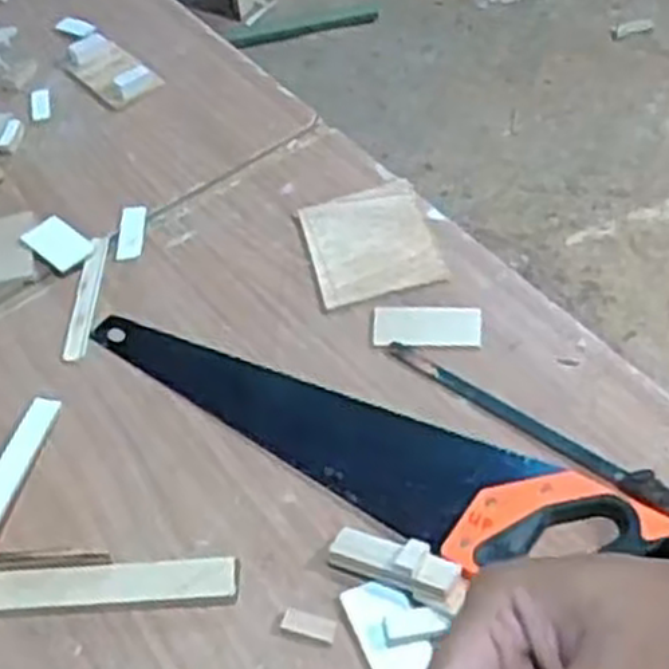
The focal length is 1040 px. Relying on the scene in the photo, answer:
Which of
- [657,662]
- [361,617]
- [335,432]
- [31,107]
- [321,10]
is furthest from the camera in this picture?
[321,10]

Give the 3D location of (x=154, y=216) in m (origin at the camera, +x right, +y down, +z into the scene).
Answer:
(-0.183, -0.121, 1.059)

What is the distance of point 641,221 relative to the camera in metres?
1.972

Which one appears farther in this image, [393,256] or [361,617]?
[393,256]

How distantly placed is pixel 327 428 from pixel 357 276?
17.0 centimetres

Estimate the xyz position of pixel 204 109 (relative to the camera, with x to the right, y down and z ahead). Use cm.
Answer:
(-14.4, -25.1, 114.0)

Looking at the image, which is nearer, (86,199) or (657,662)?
(657,662)

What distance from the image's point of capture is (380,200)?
3.344 feet

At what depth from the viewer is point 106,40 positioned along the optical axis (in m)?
1.244

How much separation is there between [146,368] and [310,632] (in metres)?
0.293

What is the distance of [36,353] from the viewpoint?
3.137ft

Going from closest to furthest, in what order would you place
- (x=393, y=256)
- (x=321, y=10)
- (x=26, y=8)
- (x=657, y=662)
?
(x=657, y=662)
(x=393, y=256)
(x=26, y=8)
(x=321, y=10)

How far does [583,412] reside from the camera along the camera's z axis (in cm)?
84.5

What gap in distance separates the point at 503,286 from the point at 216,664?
40.2 cm

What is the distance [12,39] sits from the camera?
1293mm

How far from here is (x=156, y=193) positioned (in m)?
1.085

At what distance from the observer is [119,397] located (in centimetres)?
91.4

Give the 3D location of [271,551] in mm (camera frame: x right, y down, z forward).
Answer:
(-47, 162, 801)

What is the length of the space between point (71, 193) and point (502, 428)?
535mm

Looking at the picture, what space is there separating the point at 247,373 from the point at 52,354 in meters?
0.185

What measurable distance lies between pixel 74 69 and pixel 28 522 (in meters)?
0.604

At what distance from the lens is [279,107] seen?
1.142m

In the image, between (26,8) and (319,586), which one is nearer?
(319,586)
